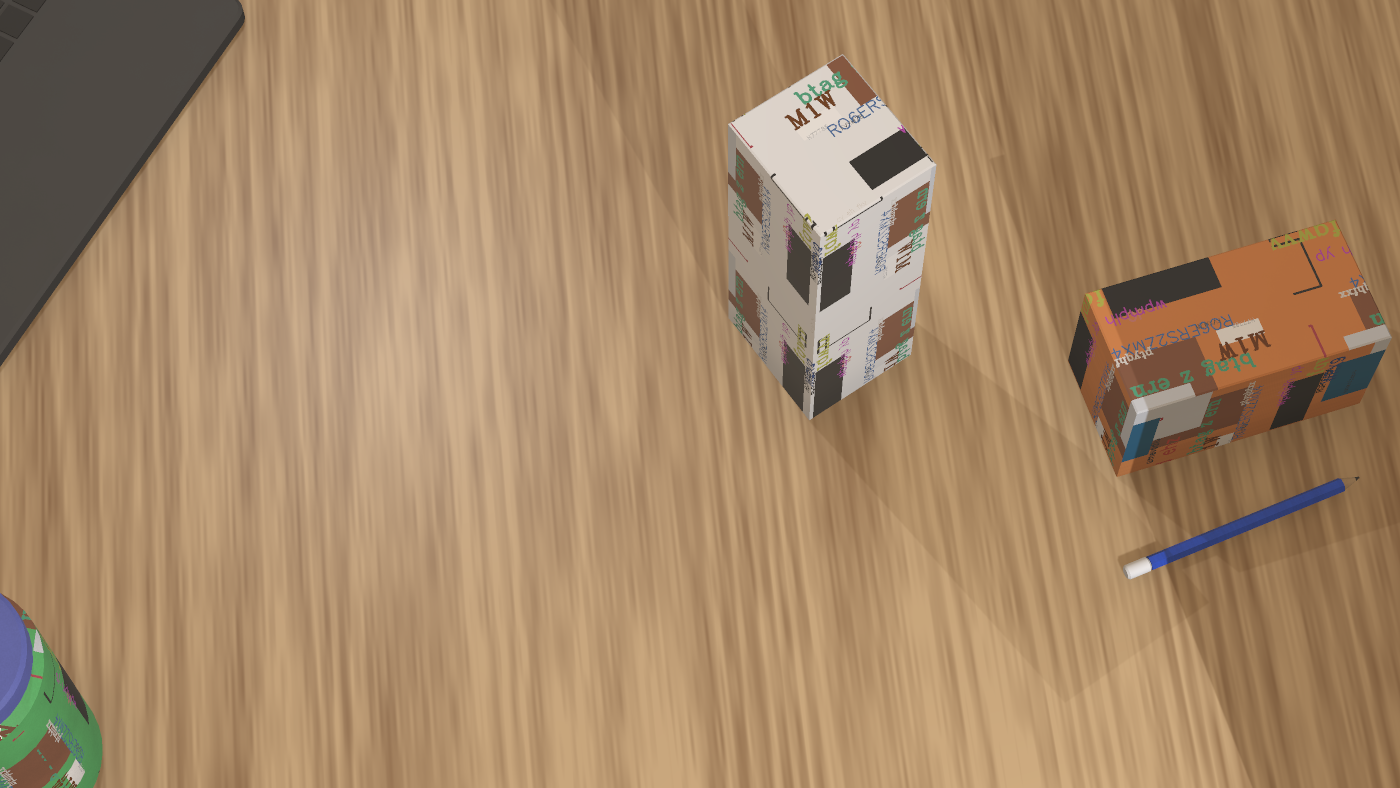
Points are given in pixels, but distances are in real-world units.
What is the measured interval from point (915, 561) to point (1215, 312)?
0.191 meters

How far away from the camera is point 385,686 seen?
134.0 cm

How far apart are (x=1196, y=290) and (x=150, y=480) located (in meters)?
0.530

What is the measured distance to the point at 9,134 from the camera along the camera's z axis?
1.461m

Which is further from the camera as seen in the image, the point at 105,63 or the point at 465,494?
the point at 105,63

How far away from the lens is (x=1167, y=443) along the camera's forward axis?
4.469 feet

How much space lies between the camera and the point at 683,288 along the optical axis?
4.694ft

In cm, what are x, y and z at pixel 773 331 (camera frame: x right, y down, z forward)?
(3.6, -3.1, 136.5)

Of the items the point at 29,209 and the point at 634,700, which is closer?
the point at 634,700

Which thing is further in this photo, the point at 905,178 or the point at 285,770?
the point at 285,770

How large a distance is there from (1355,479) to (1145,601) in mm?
125

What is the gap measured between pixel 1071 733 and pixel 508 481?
30.6cm

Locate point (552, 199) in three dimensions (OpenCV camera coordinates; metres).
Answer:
(-0.078, -0.103, 1.454)

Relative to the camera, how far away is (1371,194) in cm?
145.0

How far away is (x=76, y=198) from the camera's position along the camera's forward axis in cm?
144.4

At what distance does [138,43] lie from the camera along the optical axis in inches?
58.41

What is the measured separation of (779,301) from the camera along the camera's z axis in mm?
1328
